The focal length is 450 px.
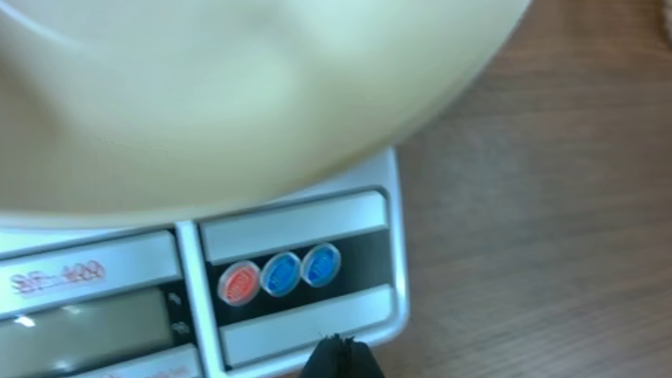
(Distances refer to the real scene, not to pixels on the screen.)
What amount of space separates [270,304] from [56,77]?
92 mm

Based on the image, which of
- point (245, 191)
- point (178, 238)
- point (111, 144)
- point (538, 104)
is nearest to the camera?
point (245, 191)

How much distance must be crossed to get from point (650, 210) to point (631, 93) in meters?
0.07

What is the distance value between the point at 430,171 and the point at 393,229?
0.04 m

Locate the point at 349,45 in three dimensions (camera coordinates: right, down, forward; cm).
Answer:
(0.4, -3.6, 11.3)

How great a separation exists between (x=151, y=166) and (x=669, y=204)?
0.28 meters

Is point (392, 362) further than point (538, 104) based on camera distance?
No

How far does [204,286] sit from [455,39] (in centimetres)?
10.7

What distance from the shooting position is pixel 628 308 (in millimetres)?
236

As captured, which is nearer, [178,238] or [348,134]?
[348,134]

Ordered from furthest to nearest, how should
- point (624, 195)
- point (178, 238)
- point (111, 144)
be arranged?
1. point (624, 195)
2. point (178, 238)
3. point (111, 144)

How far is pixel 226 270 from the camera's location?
14.6cm

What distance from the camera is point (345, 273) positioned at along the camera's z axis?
16.2 centimetres

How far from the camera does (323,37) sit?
4.74 inches

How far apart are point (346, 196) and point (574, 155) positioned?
133 millimetres

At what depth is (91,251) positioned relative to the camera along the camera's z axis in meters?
0.13

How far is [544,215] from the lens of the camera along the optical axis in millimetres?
215

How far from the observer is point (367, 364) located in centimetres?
7.9

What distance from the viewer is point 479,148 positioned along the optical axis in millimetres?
202

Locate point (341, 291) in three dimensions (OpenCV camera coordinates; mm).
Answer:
(2, 38, 162)

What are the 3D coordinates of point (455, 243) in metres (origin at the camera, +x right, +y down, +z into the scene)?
(0.054, 0.024, 0.198)

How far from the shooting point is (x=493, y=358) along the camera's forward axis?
0.677 feet

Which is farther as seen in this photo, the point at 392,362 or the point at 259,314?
the point at 392,362
